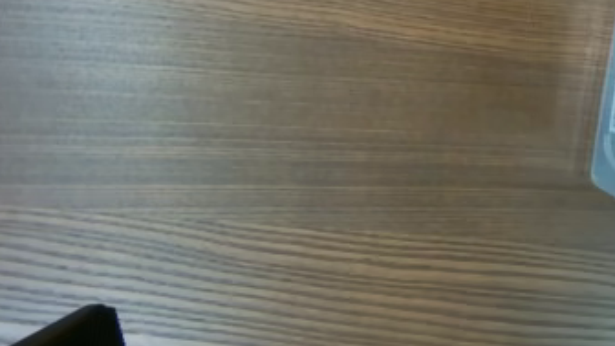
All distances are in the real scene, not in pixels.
The segment joining point (330, 94) and point (526, 330) has a length of 203 mm.
From the viewpoint of this photo, point (293, 110) is 365 mm away.
The depth at point (535, 264) is 379 mm.
The distance between the lens and point (330, 94) is 363 mm.
The distance between the lens and point (447, 238) is 376 mm.
Point (403, 227) has a depth from the camera of 376 mm.
